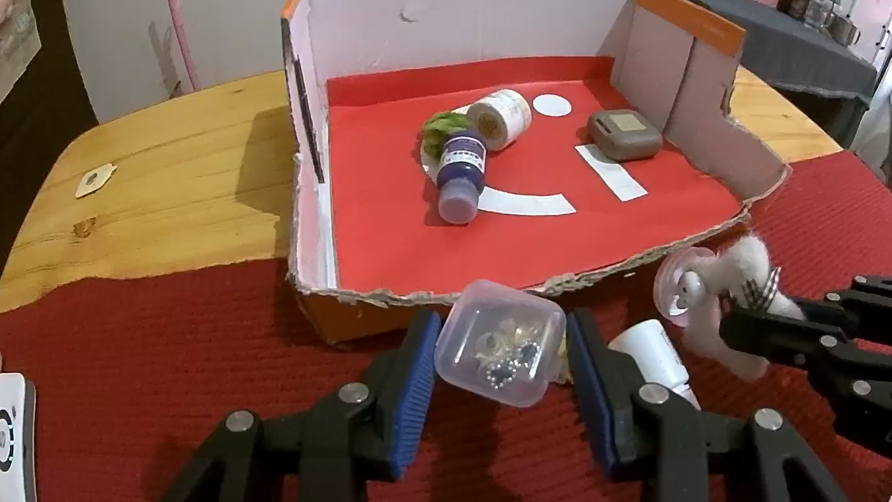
Operator: How much is the width of the blue bottle (inches)? Digits only.
Robot: 1.0
Operator: camera to the cardboard box near <403, 45> distance pls
Answer in inches. Digits only.
Robot: 11.0
